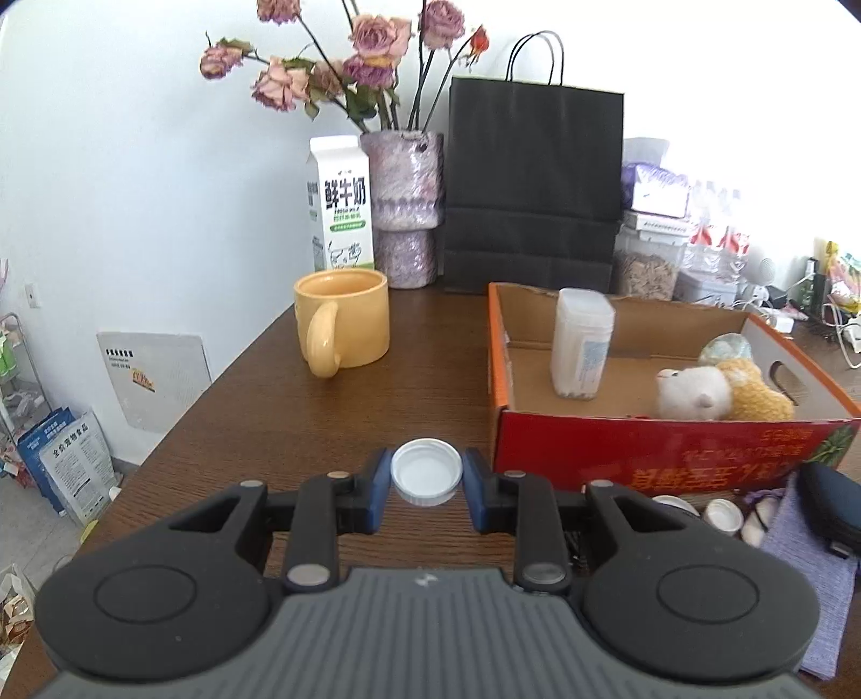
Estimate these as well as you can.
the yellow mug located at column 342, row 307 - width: 9.2cm
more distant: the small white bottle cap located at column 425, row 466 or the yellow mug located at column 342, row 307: the yellow mug
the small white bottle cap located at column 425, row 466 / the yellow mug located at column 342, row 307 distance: 25.1cm
